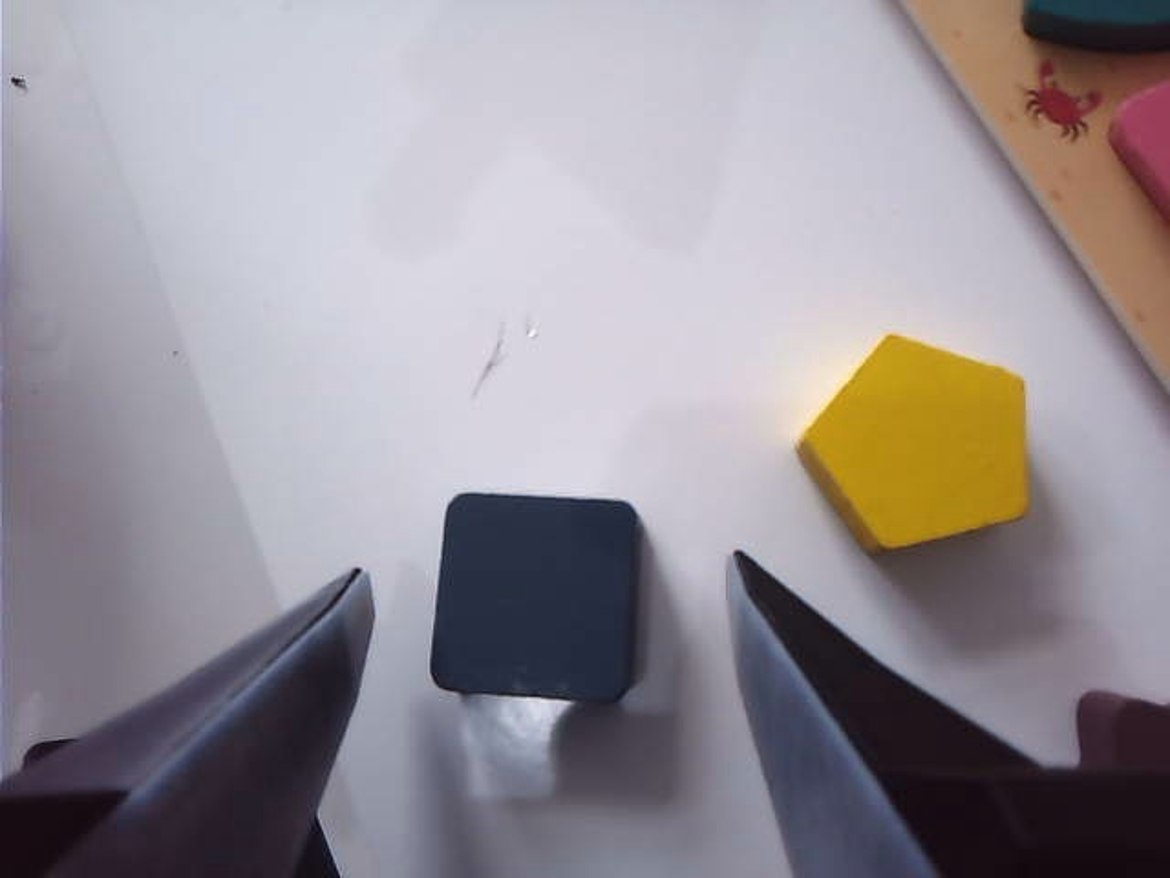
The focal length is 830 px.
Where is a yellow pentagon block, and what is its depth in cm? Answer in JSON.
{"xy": [920, 443], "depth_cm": 13.7}
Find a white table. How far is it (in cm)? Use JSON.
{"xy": [549, 218], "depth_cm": 17.1}
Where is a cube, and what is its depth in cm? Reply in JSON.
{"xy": [534, 597], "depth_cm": 14.0}
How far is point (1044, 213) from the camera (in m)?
0.153
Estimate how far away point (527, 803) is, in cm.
15.0
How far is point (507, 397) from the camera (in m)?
0.165
